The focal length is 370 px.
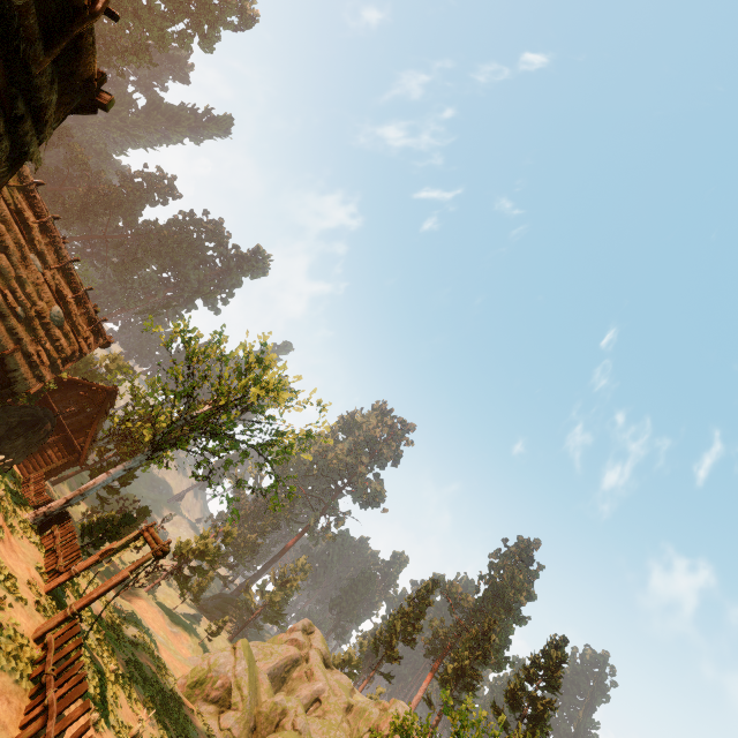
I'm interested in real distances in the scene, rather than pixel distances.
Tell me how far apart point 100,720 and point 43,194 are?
75121mm

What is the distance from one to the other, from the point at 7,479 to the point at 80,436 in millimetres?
7595

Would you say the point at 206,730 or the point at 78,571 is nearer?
the point at 78,571

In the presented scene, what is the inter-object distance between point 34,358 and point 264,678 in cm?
3112

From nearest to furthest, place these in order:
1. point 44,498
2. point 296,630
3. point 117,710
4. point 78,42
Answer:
point 78,42, point 117,710, point 44,498, point 296,630

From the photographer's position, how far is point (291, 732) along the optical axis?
25.4m

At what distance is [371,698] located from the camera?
5525cm

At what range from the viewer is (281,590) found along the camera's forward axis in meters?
62.6

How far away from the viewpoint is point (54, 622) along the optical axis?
10523 millimetres

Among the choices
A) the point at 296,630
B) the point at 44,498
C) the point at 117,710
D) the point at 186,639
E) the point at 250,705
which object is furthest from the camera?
the point at 296,630

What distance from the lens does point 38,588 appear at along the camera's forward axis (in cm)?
1262

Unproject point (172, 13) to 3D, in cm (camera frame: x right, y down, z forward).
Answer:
(-2942, -5323, 5522)

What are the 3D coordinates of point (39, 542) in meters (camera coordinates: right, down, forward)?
(-14.67, 7.73, 16.44)

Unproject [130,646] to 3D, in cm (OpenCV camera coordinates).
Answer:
(-1595, 1858, 2472)

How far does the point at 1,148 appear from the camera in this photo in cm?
467

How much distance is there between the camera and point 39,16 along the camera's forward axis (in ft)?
15.6

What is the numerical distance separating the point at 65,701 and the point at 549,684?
4533 cm

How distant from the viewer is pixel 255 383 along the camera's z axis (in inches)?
962

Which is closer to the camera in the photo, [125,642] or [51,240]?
[51,240]

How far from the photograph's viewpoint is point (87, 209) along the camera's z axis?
6272cm

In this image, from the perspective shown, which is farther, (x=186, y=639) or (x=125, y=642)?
(x=186, y=639)

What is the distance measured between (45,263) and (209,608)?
6748 centimetres

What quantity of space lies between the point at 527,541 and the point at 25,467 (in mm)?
75790
